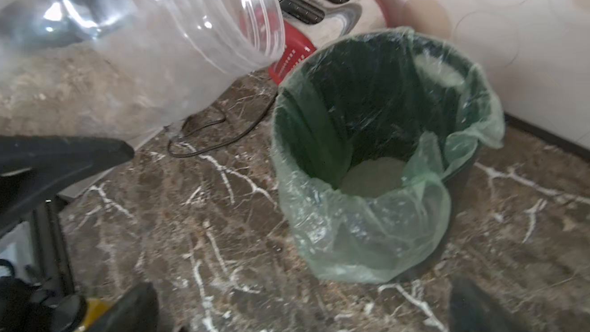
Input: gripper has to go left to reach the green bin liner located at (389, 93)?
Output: nope
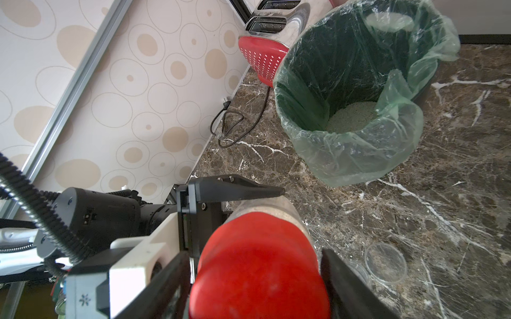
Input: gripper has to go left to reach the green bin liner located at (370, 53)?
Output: nope
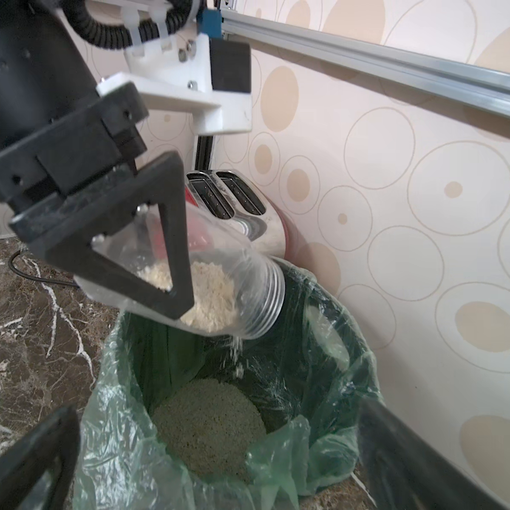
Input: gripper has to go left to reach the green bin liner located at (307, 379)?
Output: nope
